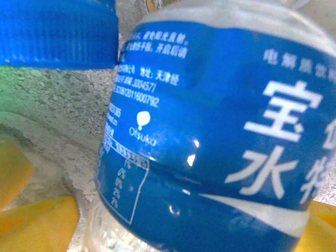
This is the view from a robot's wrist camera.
Where is the blue-labelled bottle at (210, 147) left-right relative to the gripper fingers, and how far? Reply in plain English.
=> The lateral shift required before the jaws line up with the blue-labelled bottle at (210, 147) is 0.8 centimeters right.
Per the end effector's camera, does it need to go up or down to point at the blue-labelled bottle at (210, 147)? Reply in plain English.
=> To point right at the blue-labelled bottle at (210, 147), the image-frame shift for the gripper is up.
Along the viewing direction, how far away is the blue-labelled bottle at (210, 147)? Reply in plain English.
=> The distance between the lens and the blue-labelled bottle at (210, 147) is 4.7 centimeters.
